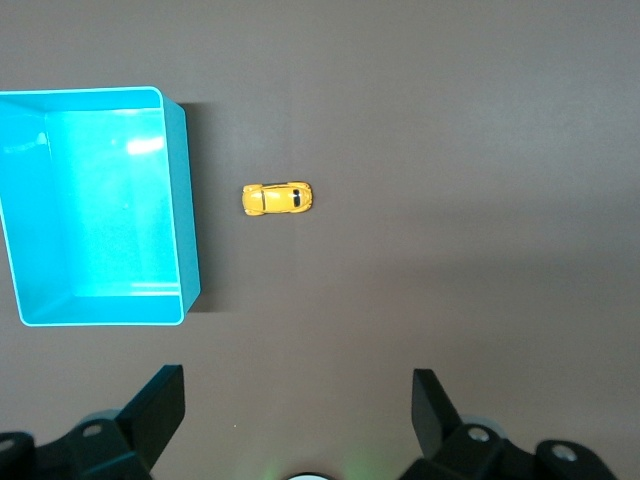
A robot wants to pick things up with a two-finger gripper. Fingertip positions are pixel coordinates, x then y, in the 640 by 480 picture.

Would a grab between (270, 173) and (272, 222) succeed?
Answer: Yes

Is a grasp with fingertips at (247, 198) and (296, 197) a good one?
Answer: No

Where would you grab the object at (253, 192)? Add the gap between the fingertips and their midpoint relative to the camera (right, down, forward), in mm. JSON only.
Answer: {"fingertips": [[276, 177], [279, 217]], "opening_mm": 62, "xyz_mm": [-69, -72, 599]}

